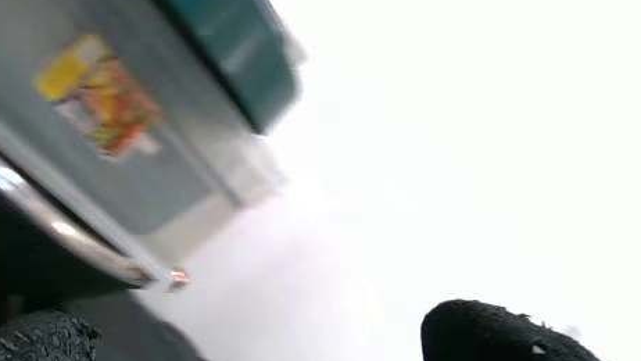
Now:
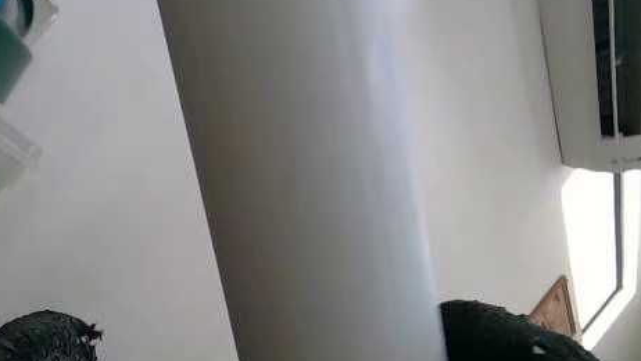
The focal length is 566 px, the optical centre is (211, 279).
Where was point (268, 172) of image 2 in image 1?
out of view
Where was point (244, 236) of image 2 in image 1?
moved
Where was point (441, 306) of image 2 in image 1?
on the gripper
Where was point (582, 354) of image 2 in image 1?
on the gripper
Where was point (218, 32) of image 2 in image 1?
out of view
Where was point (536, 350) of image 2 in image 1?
on the gripper
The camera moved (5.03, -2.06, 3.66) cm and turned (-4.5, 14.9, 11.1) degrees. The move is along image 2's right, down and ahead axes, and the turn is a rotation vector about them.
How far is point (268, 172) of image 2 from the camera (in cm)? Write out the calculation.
In image 1: out of view, so can't triangulate
Estimated depth ≈ 8.3 cm
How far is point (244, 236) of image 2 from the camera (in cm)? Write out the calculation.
In image 1: it moved, so can't triangulate
Estimated depth ≈ 8.6 cm
